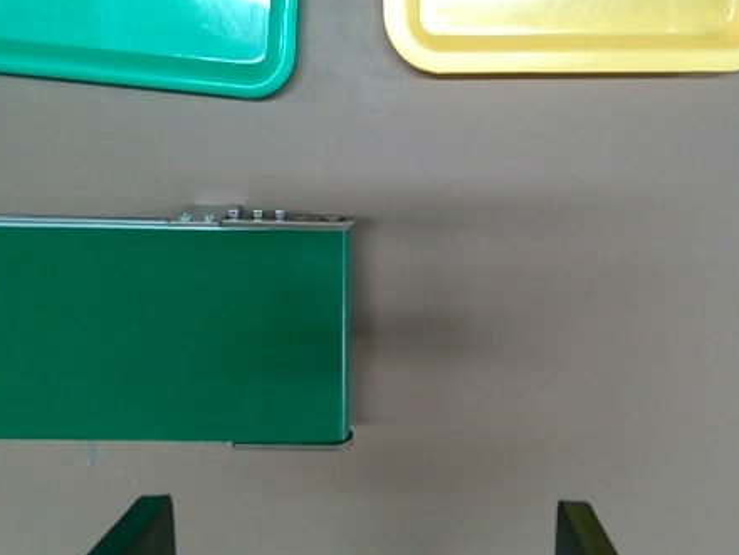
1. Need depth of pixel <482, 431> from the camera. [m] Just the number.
0.524
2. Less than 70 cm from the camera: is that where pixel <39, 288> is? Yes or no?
yes
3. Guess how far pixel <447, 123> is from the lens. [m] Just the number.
0.457
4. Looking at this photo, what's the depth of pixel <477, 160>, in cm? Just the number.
46.4
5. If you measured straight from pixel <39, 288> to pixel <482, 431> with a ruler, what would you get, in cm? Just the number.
33.8
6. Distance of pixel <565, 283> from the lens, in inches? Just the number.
19.2
